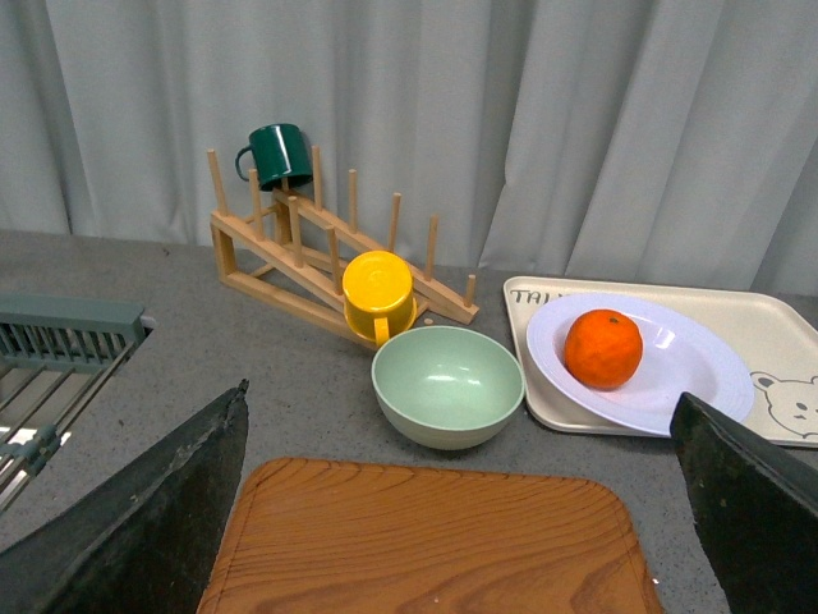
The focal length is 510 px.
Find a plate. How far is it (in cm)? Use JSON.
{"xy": [685, 358], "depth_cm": 57.7}
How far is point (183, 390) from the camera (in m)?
0.501
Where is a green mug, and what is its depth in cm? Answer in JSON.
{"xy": [276, 146], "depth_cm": 64.0}
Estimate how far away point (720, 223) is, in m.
0.680
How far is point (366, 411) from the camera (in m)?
0.490
